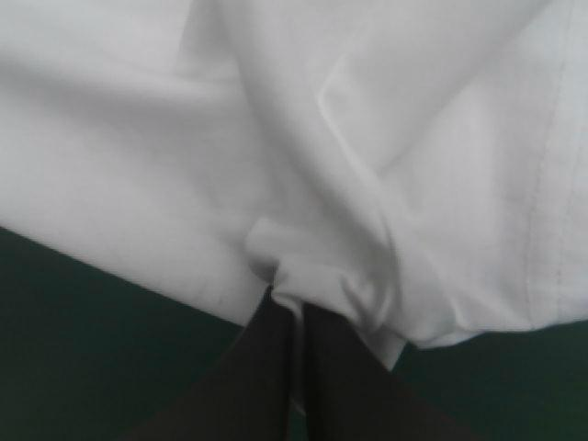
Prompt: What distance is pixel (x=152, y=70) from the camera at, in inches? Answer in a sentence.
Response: Pixel (x=152, y=70) sits 4.6 in from the camera.

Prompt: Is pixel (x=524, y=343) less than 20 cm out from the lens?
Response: yes

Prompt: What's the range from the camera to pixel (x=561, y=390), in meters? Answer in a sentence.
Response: Pixel (x=561, y=390) sits 0.113 m from the camera.

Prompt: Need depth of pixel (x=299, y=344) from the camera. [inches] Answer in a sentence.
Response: Pixel (x=299, y=344) appears at a camera distance of 4.3 in.

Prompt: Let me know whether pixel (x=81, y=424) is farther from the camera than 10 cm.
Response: yes

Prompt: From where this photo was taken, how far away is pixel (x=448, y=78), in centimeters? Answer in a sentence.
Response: Pixel (x=448, y=78) sits 10.5 cm from the camera.

